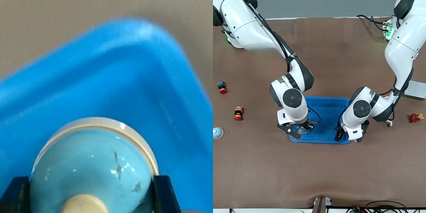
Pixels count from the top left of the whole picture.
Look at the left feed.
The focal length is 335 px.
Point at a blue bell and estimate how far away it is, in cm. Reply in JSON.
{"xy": [91, 192], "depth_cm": 13.6}
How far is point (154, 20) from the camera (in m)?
0.219
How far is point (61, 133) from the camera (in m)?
0.161
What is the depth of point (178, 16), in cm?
21.8
